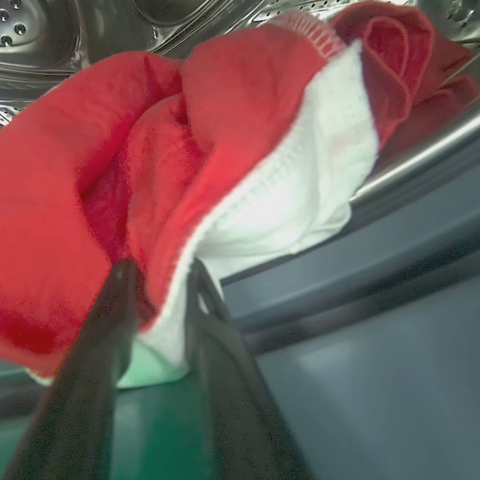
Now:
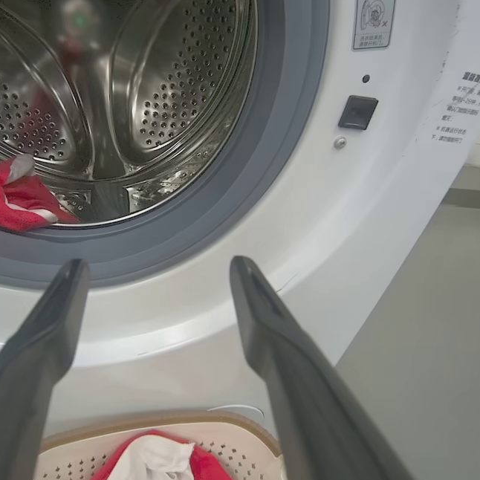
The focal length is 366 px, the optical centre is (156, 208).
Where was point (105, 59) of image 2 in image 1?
out of view
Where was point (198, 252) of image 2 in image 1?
out of view
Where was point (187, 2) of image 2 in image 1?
out of view
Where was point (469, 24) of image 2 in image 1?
out of view
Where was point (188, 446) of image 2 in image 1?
out of view
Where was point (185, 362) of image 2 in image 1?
out of view
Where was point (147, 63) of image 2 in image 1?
out of view
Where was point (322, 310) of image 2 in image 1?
out of view
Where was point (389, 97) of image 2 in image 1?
out of view
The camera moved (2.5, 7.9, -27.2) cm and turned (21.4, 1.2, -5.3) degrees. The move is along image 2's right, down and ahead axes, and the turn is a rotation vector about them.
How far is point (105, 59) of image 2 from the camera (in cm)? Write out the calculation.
Same point in image 1: out of view, so can't triangulate
Depth by eye ≈ 48.5 cm
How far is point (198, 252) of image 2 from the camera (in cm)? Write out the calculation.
Same point in image 1: out of view, so can't triangulate
Depth by eye ≈ 30.0 cm
